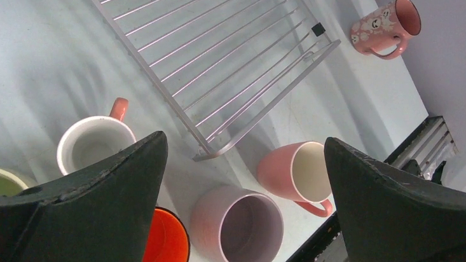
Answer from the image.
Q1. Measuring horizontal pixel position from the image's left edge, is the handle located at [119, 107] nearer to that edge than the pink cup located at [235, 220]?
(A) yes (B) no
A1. A

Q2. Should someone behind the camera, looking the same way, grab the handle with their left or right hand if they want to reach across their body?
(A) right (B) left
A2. A

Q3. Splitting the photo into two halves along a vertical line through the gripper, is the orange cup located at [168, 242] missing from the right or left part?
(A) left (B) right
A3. B

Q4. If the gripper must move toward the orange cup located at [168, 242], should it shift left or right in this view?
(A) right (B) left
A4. B

